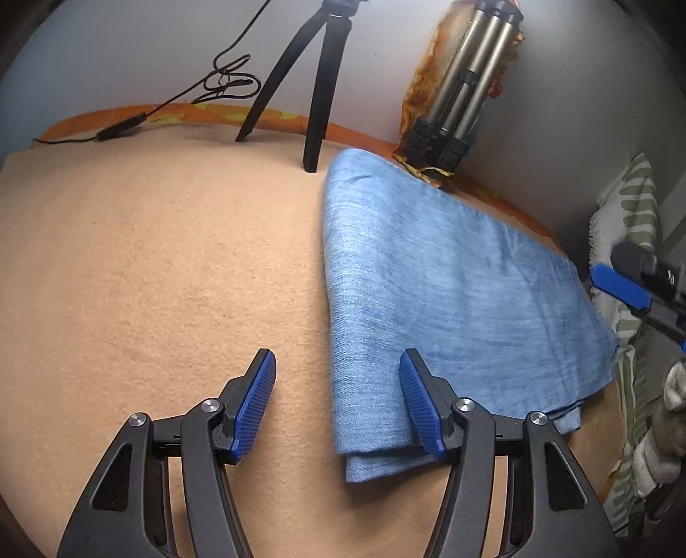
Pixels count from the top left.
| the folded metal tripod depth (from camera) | 246 mm. |
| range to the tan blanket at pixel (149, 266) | 132 mm. |
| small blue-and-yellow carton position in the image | Not in view. |
